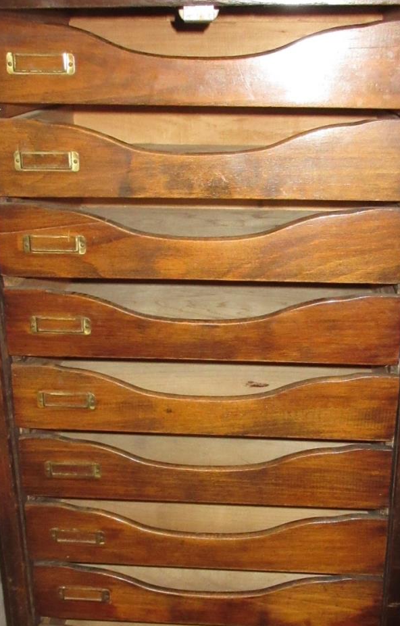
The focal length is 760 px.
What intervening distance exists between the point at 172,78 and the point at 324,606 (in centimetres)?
68

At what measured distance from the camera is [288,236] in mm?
836

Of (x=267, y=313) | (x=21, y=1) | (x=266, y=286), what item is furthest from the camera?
(x=266, y=286)

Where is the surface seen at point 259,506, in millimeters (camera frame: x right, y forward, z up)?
(77, 970, -249)

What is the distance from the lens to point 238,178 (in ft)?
2.69

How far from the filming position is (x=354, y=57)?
2.55ft

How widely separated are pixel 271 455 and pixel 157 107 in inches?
22.6

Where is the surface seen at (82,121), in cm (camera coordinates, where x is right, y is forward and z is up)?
(-19, 122, 30)

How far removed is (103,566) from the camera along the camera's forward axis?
1050mm

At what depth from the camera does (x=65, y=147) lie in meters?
0.83

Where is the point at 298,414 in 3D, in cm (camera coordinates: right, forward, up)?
(12, 91, -12)

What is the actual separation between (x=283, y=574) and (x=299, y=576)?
3 centimetres

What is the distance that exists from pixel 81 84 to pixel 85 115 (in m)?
0.42

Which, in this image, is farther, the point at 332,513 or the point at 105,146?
the point at 332,513

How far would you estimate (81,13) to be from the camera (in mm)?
1088

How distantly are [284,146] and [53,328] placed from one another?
0.34m

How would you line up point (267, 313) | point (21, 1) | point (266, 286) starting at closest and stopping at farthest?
point (21, 1) → point (267, 313) → point (266, 286)

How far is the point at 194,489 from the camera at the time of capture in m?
0.96

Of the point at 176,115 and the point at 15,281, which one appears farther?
the point at 176,115

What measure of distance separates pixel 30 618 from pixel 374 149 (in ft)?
2.50

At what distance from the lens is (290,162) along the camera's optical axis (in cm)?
81

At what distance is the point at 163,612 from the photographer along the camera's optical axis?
3.31 ft

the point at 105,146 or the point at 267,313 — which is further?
the point at 267,313
